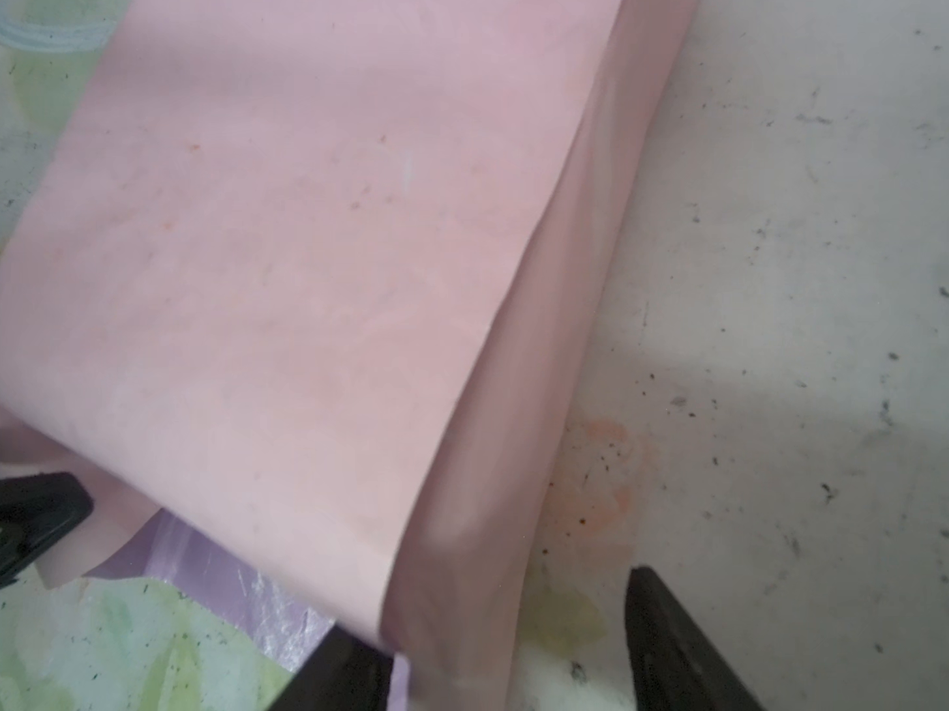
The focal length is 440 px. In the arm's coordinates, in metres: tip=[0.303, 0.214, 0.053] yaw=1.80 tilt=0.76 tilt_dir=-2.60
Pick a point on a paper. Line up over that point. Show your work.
Paper: at (304, 234)
Where the gripper would land: (547, 554)
Error right in the image ≈ -0.028 m
Error up in the image ≈ 0.065 m
Image right, in the arm's axes = (cos(yaw), sin(yaw)) = (cos(1.80), sin(1.80)) = (-0.227, 0.974)
Image up, in the arm's axes = (-sin(yaw), cos(yaw)) = (-0.974, -0.227)
Move = error right × image right + error up × image up = -0.028 × (-0.227, 0.974) + 0.065 × (-0.974, -0.227) = (-0.057, -0.042) m
Target = tip + move = (0.303, 0.214) + (-0.057, -0.042) = (0.246, 0.172) m
Distance to move = √((-0.057)² + (-0.042)²) = 0.071 m
Lined up before the move (within 0.02 m)? 0.071 ≥ 0.02, so no
